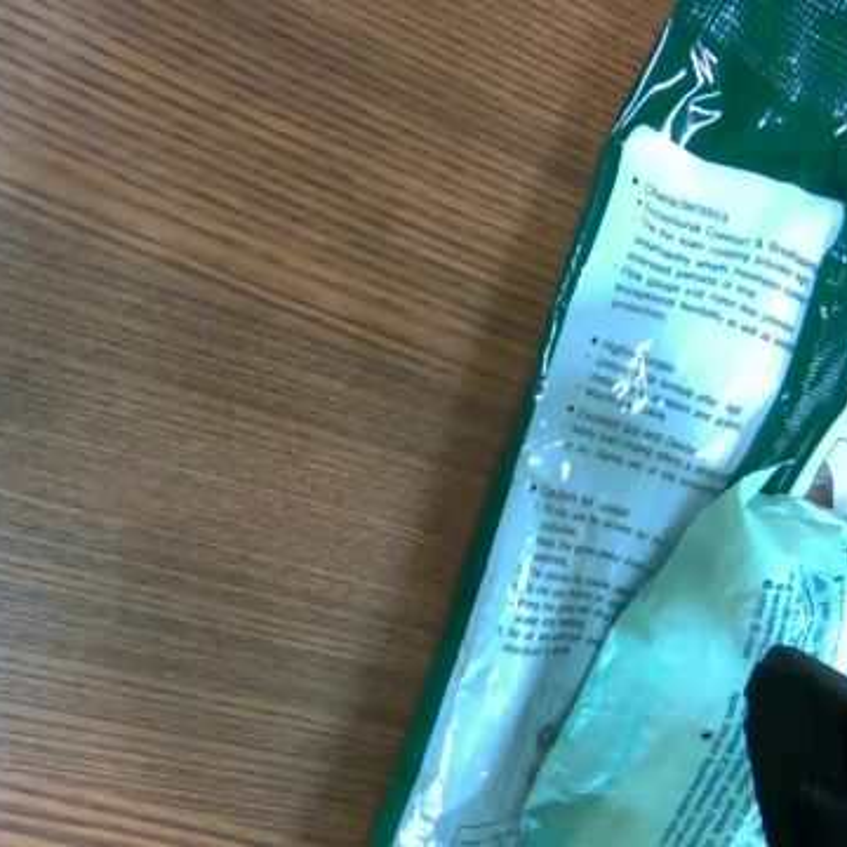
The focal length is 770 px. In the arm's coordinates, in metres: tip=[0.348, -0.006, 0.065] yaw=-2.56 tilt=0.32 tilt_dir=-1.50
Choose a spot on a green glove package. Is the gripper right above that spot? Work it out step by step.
Green glove package: at (827, 314)
Where the gripper would land: (290, 513)
Gap right in the image ≈ 0.116 m
Gap up in the image ≈ 0.044 m
Image right, in the arm's axes = (cos(yaw), sin(yaw)) = (cos(-2.56), sin(-2.56)) = (-0.836, -0.549)
Image up, in the arm's axes = (-sin(yaw), cos(yaw)) = (0.549, -0.836)
Move = gap right × image right + gap up × image up = 0.116 × (-0.836, -0.549) + 0.044 × (0.549, -0.836) = (-0.073, -0.100) m
New position = tip + move = (0.348, -0.006) + (-0.073, -0.100) = (0.275, -0.106) m
Distance to move = √((-0.073)² + (-0.100)²) = 0.124 m
Lined up (within 0.02 m)? 0.124 ≥ 0.02, so no
